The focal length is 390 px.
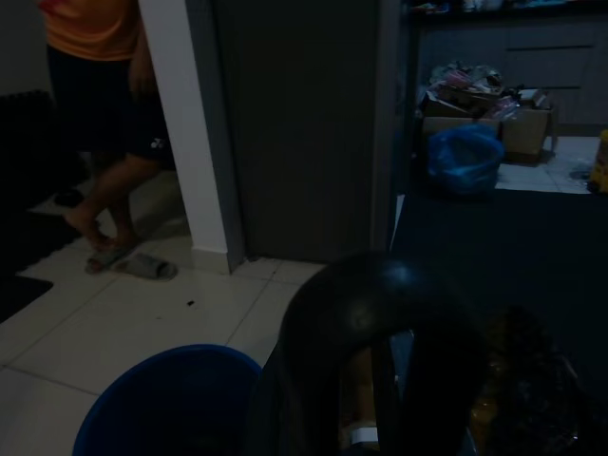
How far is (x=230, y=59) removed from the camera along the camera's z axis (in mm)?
1097

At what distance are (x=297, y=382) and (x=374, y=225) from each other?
117.7 centimetres

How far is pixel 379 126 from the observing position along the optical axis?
1068mm

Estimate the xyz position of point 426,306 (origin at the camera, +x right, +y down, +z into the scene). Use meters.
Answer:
(0.023, 0.015, 0.072)

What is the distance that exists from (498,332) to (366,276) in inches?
29.53

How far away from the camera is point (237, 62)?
1.093 m

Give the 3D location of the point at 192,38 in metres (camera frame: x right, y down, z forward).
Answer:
(-0.293, -0.489, 0.986)

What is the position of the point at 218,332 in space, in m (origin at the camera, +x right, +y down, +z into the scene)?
(-0.254, 0.306, 1.109)

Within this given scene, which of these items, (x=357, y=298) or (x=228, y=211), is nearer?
(x=357, y=298)

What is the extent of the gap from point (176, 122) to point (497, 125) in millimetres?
1373

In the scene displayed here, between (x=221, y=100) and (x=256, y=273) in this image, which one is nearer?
(x=221, y=100)

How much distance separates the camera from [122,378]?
65.7 centimetres

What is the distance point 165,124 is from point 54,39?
35.4 centimetres

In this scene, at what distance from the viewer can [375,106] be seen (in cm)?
104.6

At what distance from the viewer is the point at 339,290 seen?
0.072 m

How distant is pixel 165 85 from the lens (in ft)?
3.498

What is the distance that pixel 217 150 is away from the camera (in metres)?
1.168

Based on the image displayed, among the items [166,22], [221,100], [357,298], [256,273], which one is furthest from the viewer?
[256,273]

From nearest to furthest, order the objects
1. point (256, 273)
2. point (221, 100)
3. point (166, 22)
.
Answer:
1. point (166, 22)
2. point (221, 100)
3. point (256, 273)

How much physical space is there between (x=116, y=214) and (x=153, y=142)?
0.424 m

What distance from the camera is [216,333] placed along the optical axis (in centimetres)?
110.6

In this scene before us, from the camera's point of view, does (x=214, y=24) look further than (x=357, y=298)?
Yes

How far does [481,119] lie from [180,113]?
1.345 meters
